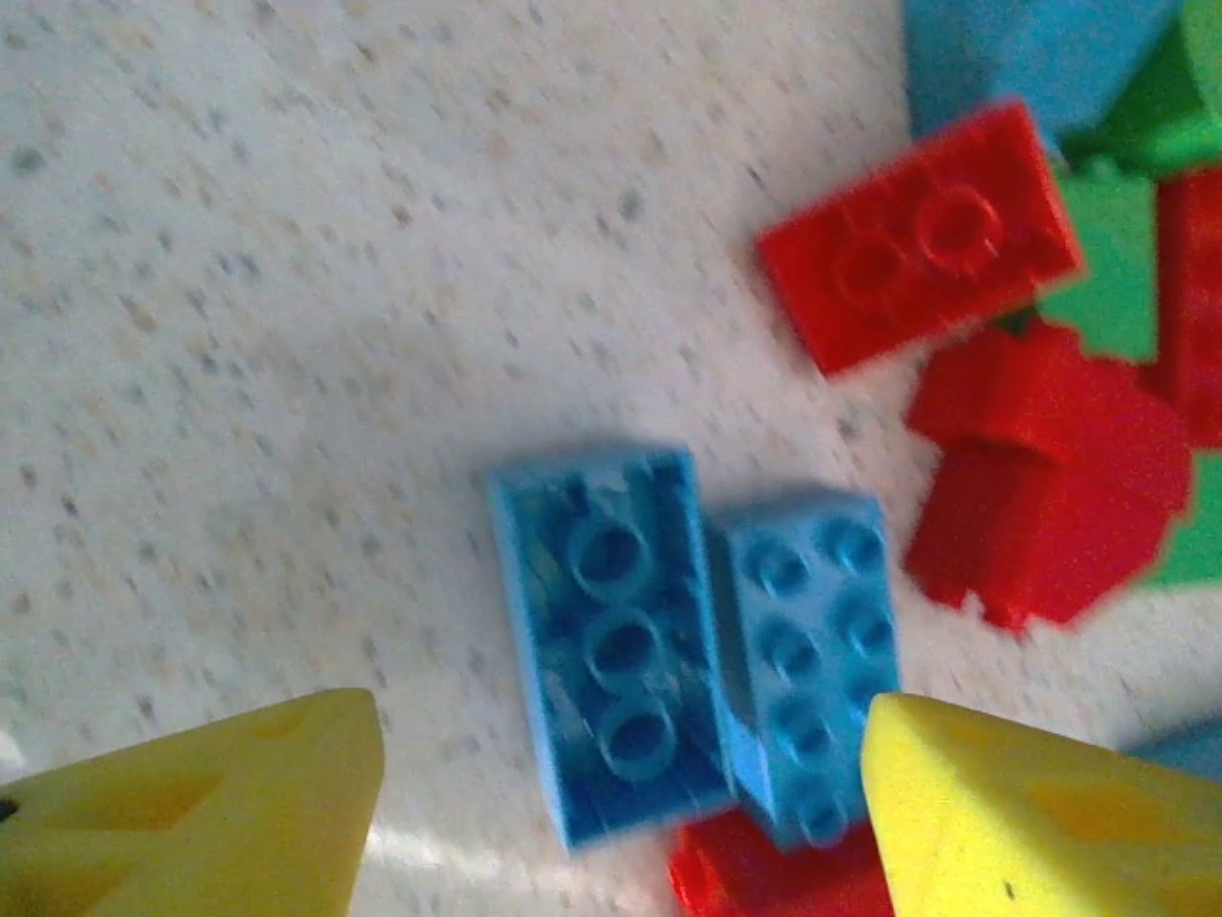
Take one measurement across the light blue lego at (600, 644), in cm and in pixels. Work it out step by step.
Real size ≈ 3.2 cm
Edge pixels: (520, 659), (710, 626)
Size in pixels = √((710 − 520)² + (659 − 626)²) = 193 px
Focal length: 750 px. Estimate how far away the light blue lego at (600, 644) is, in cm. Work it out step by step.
Depth = focal length × real size ÷ size in pixels = 750 × 3.2 ÷ 193 = 12.4 cm
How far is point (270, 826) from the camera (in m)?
0.066
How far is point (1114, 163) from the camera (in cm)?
15.3
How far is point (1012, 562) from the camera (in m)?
0.138
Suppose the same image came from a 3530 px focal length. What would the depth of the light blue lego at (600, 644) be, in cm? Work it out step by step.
Depth = focal length × real size ÷ size in pixels = 3530 × 3.2 ÷ 193 = 58.5 cm
